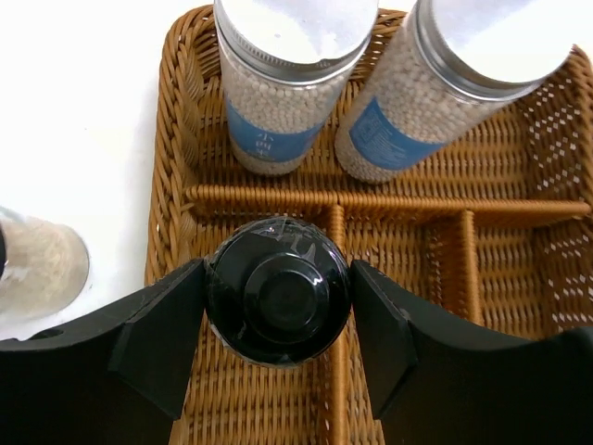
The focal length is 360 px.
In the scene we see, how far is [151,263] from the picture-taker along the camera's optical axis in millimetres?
194

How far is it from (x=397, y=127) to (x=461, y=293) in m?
0.115

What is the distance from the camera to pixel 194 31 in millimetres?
219

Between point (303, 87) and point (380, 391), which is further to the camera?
point (303, 87)

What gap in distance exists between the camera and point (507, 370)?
4.5cm

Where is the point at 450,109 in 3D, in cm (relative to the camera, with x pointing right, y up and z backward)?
(6.8, 5.0, -15.1)

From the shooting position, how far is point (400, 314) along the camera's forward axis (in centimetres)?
8.7

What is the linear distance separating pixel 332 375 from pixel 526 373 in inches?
6.75

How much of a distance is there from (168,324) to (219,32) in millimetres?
103

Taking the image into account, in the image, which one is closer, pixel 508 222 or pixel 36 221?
pixel 36 221

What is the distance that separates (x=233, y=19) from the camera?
11.8cm

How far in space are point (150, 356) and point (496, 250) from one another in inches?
10.62

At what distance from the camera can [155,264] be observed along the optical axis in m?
0.194

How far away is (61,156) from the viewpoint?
258 mm

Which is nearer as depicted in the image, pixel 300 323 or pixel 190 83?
pixel 300 323

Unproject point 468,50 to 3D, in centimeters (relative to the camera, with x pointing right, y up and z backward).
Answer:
(6.3, 6.3, -12.7)

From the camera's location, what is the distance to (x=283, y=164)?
232 mm

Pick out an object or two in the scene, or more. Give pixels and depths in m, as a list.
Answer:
- black-capped bottle (278, 278): 0.118 m
- wicker tray (171, 167): 0.205 m
